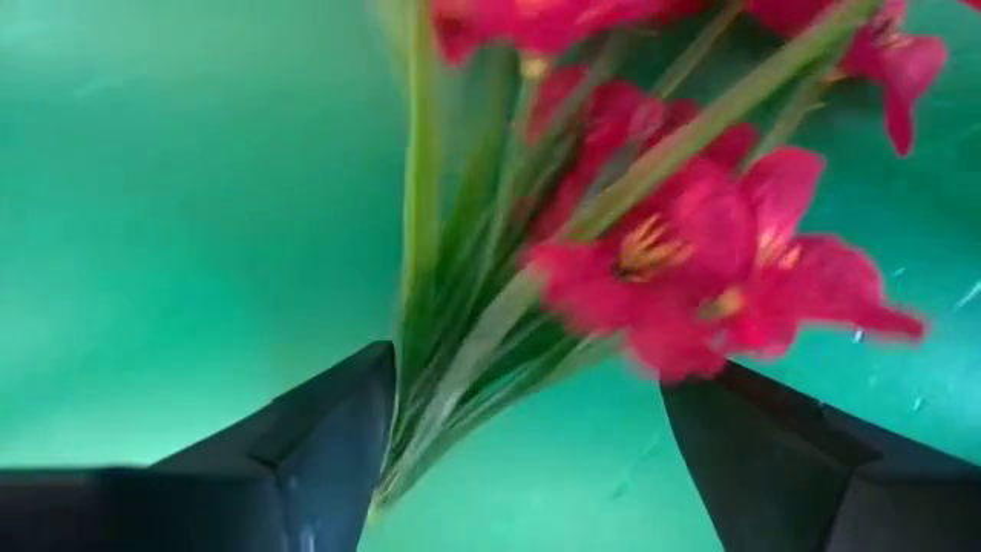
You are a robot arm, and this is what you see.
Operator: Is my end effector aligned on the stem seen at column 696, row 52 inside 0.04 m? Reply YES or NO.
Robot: NO
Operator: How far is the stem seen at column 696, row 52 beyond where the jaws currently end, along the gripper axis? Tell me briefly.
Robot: Estimated 0.007 m.
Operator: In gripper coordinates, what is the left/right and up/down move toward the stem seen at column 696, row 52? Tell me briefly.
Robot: Move 0.029 m to the right and 0.062 m up.
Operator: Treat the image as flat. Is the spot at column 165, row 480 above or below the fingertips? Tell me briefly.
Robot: The spot at column 165, row 480 appears below the fingertips in the image.
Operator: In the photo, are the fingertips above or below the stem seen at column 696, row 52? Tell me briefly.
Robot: The fingertips appear below the stem seen at column 696, row 52 in the photo.
